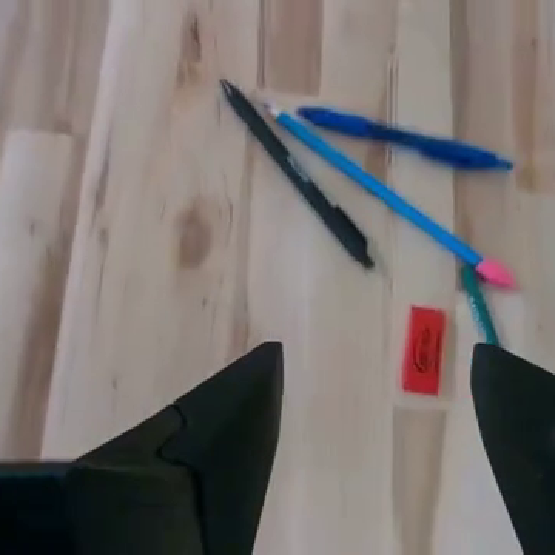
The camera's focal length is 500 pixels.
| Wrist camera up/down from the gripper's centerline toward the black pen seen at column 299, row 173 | Up |
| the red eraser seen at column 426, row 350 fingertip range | 18 cm |
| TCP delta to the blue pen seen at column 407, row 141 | Right by 3 cm, up by 3 cm, forward by 23 cm |
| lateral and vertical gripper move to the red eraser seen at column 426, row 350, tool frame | Right by 4 cm, down by 8 cm |
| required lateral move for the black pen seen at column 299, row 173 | Left |
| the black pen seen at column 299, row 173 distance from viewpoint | 30 cm |
